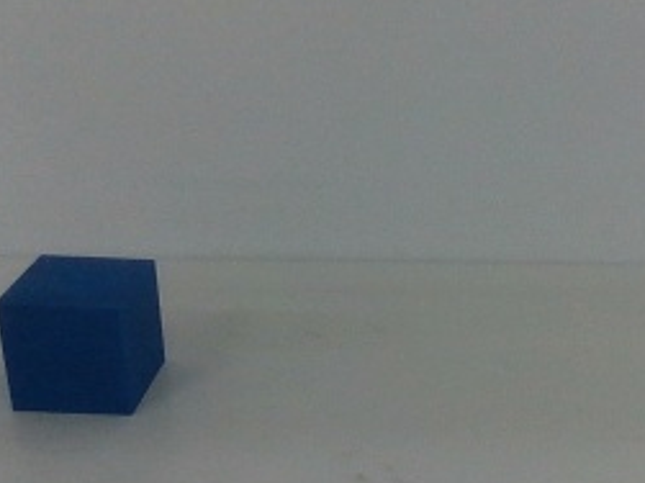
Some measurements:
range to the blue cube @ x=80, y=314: 48 cm.
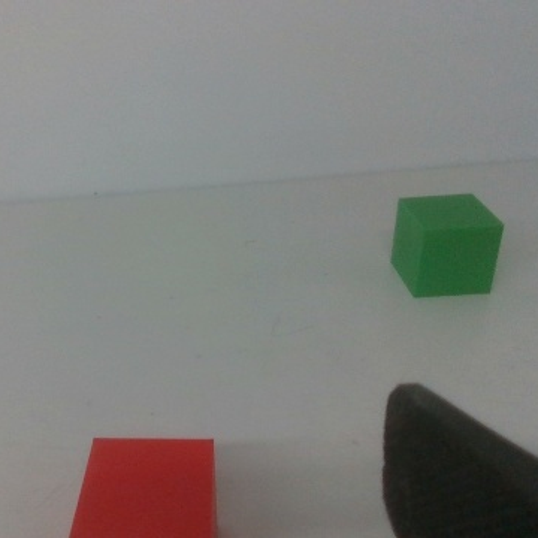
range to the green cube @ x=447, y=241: 43 cm.
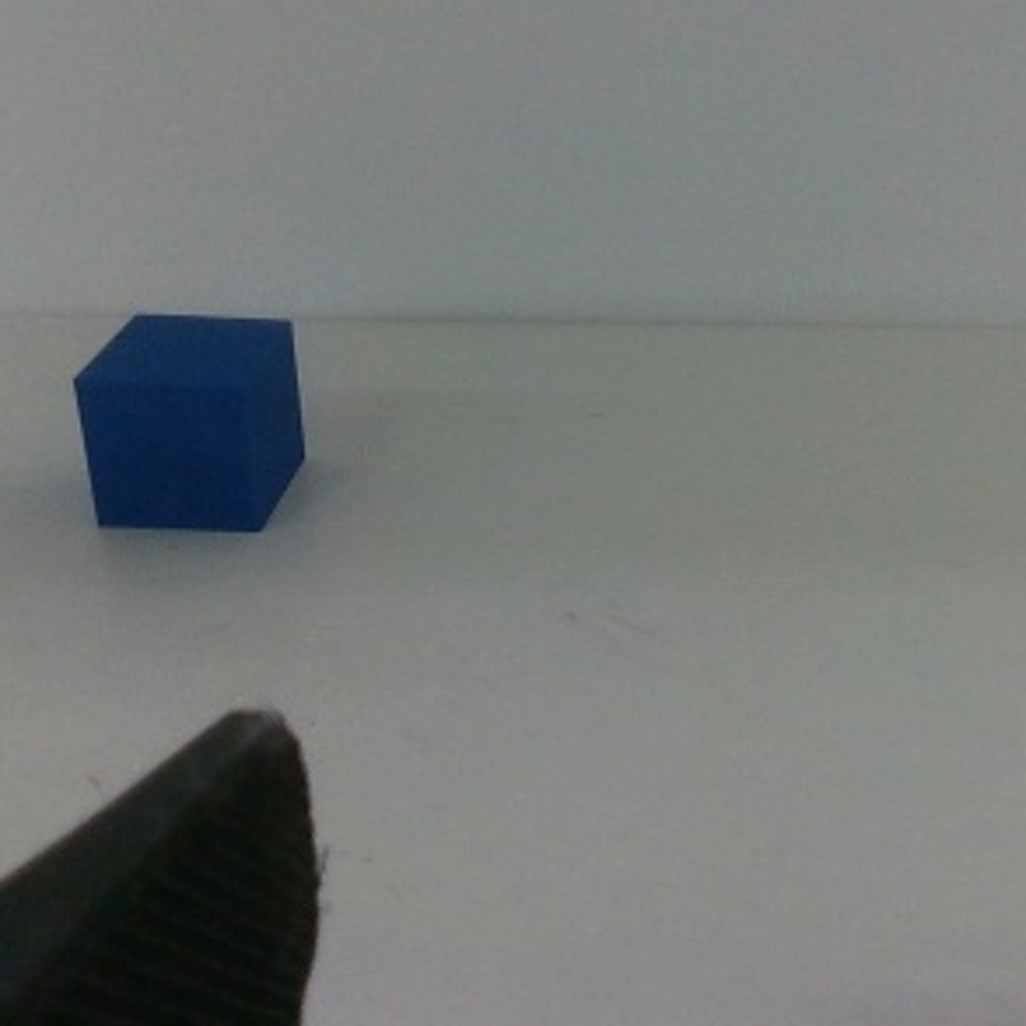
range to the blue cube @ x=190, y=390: 47 cm.
